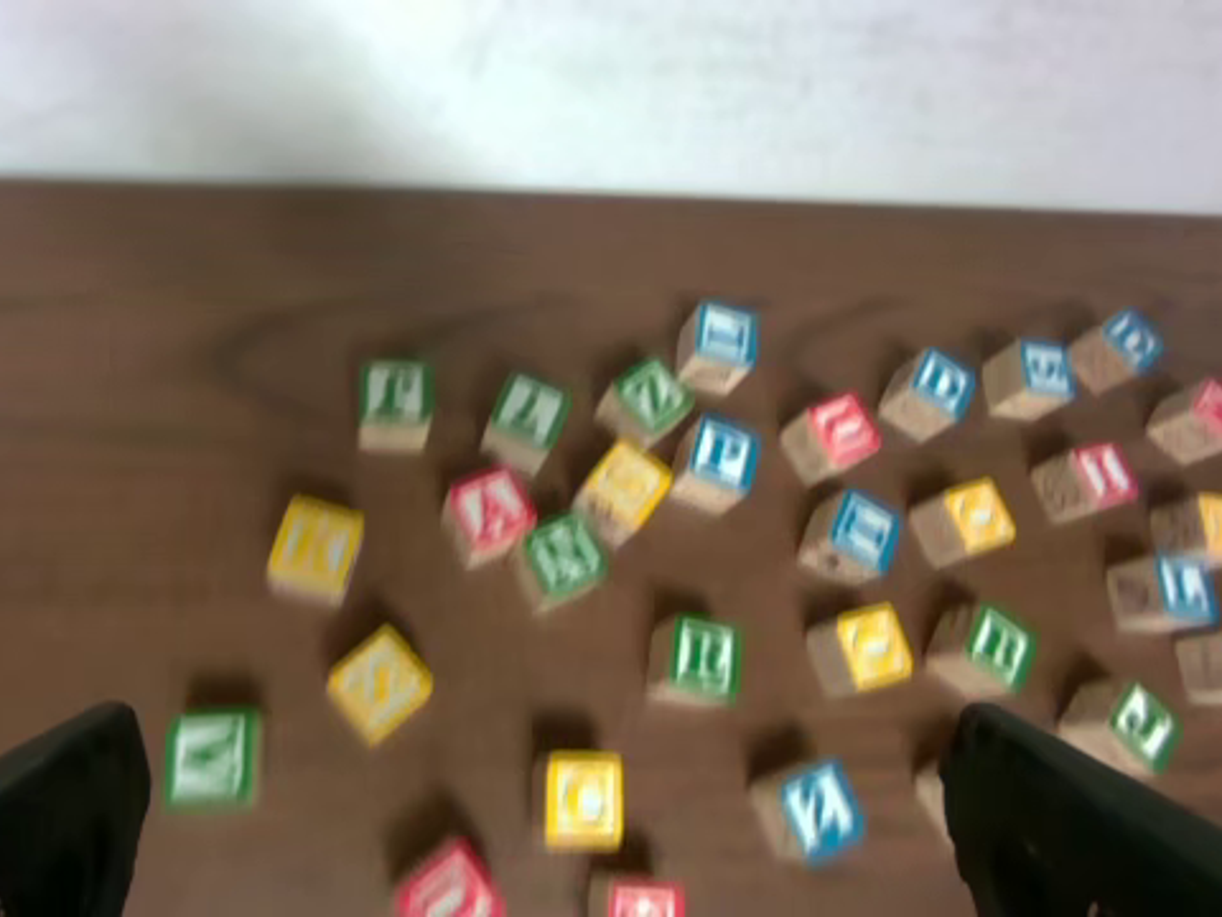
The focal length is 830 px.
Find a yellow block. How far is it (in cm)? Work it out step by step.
Location: (869, 627)
Opposite edges: (862, 609), (887, 684)
Apparent span = √((887 - 862)² + (684 - 609)²) = 79 px
Physical span ≈ 3.3 cm
Distance from the camera = focal length × physical span / apparent span = 830 × 3.3 / 79 = 34.7 cm
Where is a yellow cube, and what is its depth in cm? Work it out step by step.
Location: (383, 676)
Opposite edges: (346, 714), (415, 654)
Apparent span = √((415 - 346)² + (714 - 654)²) = 91 px
Physical span ≈ 3.4 cm
Distance from the camera = focal length × physical span / apparent span = 830 × 3.4 / 91 = 31.0 cm
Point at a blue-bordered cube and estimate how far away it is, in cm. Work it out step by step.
Location: (721, 329)
Opposite edges: (717, 301), (717, 393)
Apparent span = 393 - 301 = 92 px
Physical span ≈ 4.6 cm
Distance from the camera = focal length × physical span / apparent span = 830 × 4.6 / 92 = 41.5 cm
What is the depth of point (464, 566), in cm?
36.9
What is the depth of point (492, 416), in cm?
36.6
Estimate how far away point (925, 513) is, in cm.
41.1
